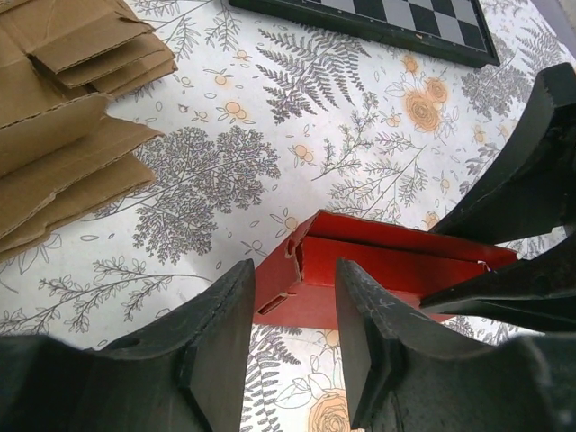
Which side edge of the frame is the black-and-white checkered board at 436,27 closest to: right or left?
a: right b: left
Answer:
a
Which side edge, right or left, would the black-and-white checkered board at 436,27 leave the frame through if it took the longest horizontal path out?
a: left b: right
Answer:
a
